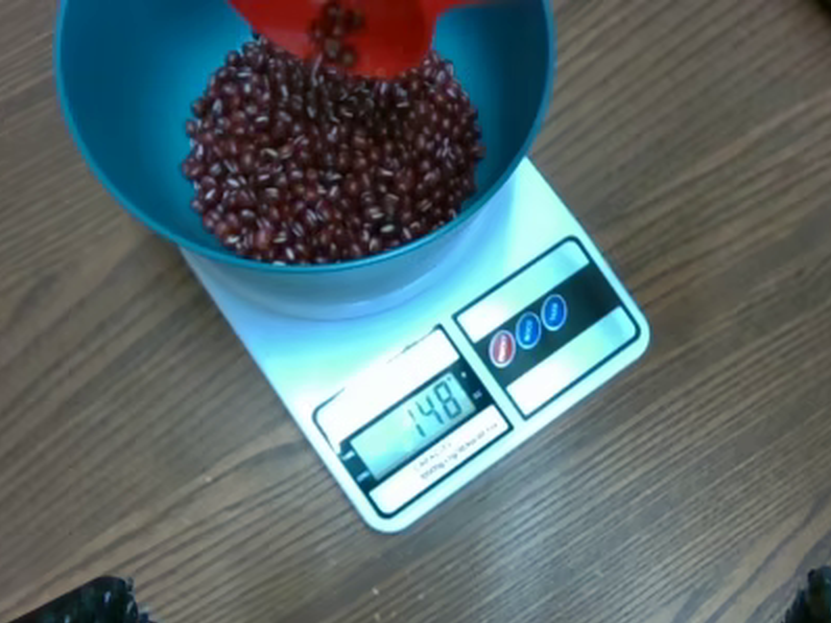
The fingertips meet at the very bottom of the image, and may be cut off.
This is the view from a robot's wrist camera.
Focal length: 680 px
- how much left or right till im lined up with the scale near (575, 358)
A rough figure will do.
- Lining my fingers up with the scale near (575, 358) takes a sideways move of 0.05 m right.
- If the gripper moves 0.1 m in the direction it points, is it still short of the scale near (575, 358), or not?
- yep
